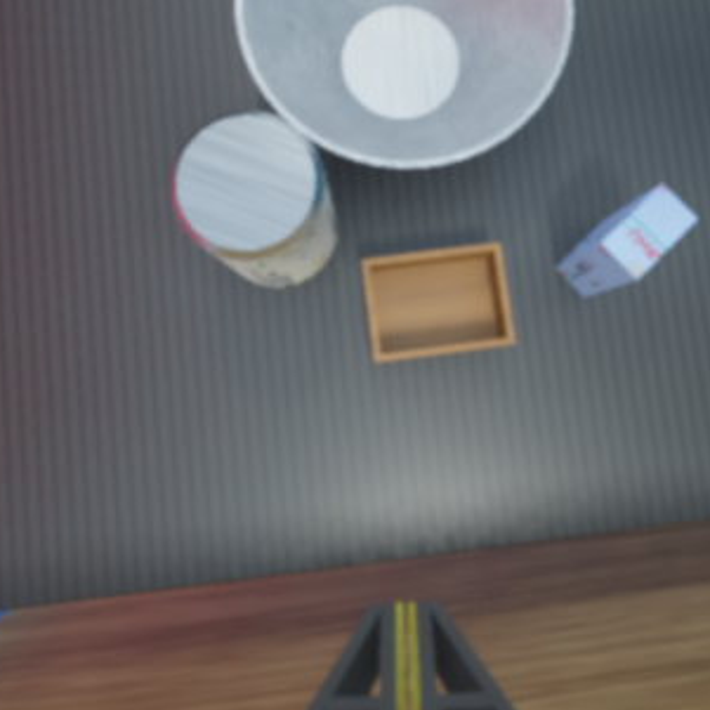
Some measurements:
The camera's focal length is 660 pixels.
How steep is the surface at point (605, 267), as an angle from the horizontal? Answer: about 90°
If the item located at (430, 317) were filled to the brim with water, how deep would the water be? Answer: about 3.0 cm
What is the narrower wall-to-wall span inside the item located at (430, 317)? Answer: about 5.3 cm
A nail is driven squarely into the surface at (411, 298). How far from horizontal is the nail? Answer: about 90°
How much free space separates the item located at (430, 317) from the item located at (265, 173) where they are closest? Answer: about 2.2 cm
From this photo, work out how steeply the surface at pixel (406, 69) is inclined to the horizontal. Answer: about 0°
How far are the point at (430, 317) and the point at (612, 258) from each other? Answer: about 12.2 cm
